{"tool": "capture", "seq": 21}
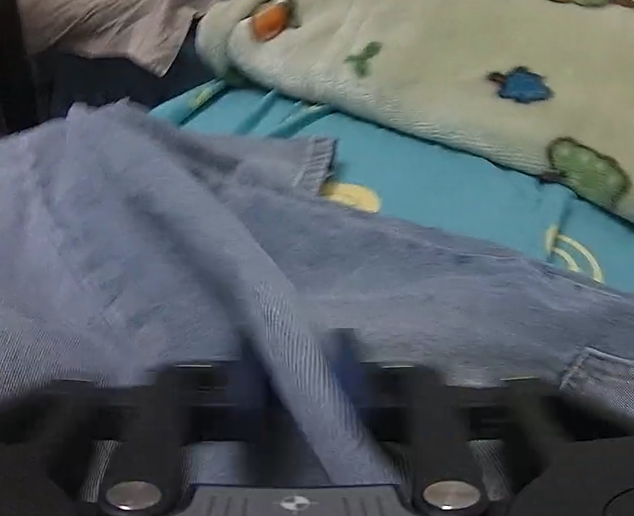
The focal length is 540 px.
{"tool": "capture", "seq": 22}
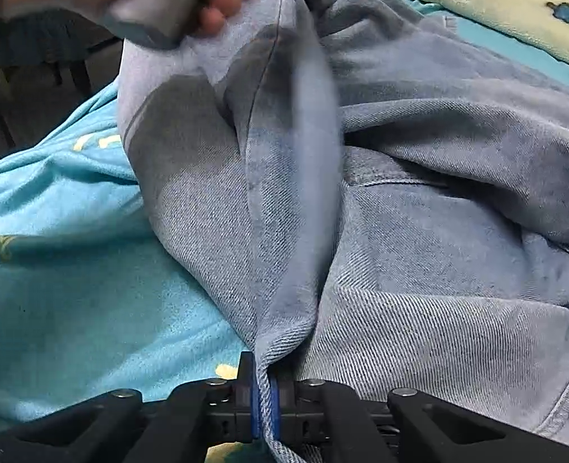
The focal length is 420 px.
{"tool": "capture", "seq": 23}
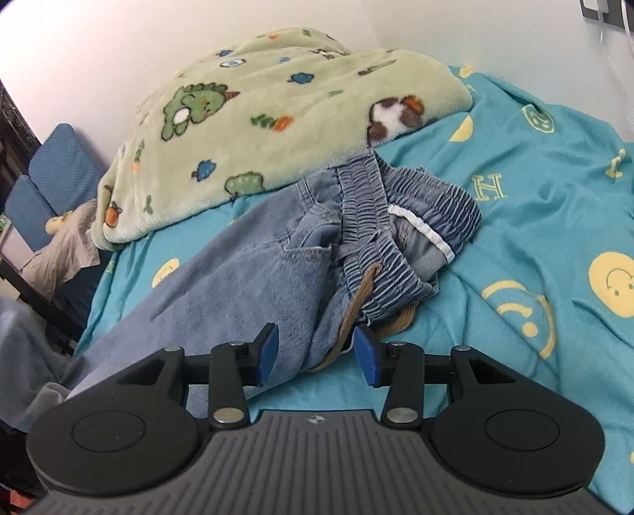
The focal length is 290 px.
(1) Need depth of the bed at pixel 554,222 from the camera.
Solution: 211 millimeters
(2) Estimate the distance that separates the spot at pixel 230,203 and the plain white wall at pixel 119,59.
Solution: 929 millimeters
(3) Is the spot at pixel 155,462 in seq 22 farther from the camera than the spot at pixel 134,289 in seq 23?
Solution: no
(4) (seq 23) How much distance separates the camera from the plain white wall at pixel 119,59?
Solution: 733 millimeters
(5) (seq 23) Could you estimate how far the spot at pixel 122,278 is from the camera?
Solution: 524 millimeters
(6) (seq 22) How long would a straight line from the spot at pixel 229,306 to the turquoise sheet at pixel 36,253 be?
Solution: 129 millimeters
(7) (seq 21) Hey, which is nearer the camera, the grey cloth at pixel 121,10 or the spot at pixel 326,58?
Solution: the spot at pixel 326,58
